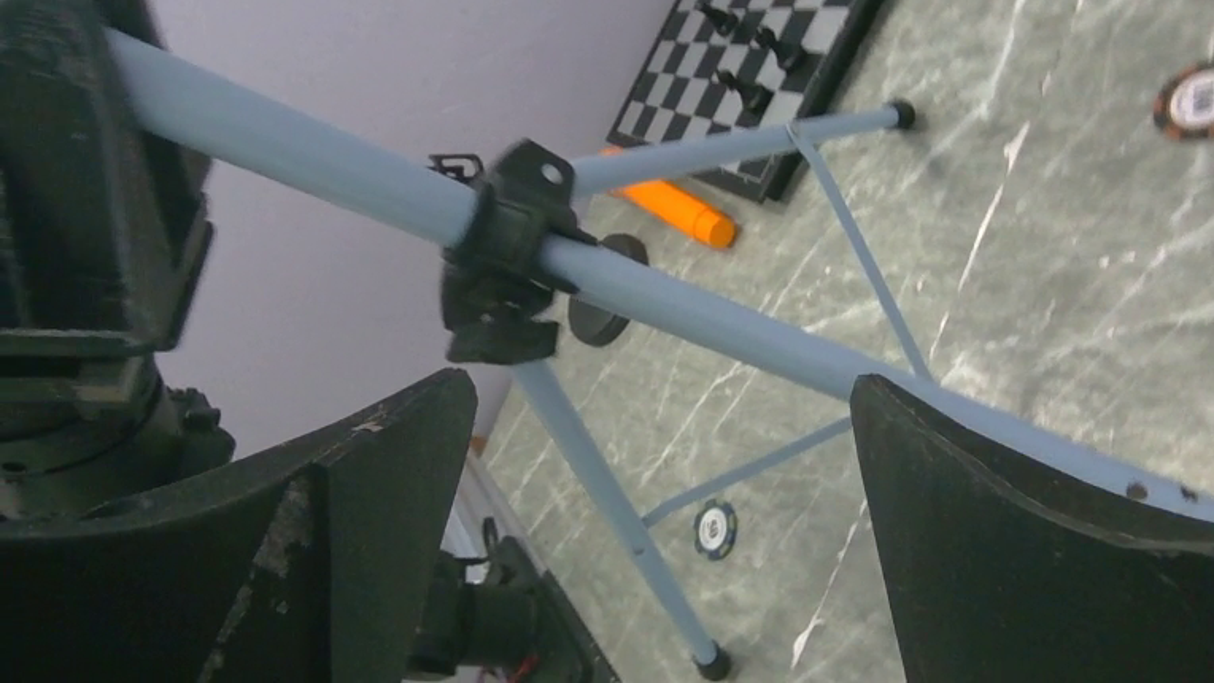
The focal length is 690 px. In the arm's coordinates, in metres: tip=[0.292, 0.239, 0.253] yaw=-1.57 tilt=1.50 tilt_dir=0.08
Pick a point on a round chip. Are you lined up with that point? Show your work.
Round chip: at (1210, 99)
Going straight down, the gripper lands at: (1119, 561)
Error right in the image ≈ 0.103 m
Error up in the image ≈ 0.181 m
Image right, in the arm's axes = (cos(yaw), sin(yaw)) = (cos(-1.57), sin(-1.57)) = (0.001, -1.000)
Image up, in the arm's axes = (-sin(yaw), cos(yaw)) = (1.000, 0.001)
Move = error right * image right + error up * image up = 0.103 * (0.001, -1.000) + 0.181 * (1.000, 0.001) = (0.181, -0.103) m
Target = tip + move = (0.292, 0.239) + (0.181, -0.103) = (0.473, 0.136) m
Length of the move = sqrt(0.181^2 + (-0.103)^2) = 0.208 m
Lined up (within 0.02 m)? 0.208 >= 0.02, so no
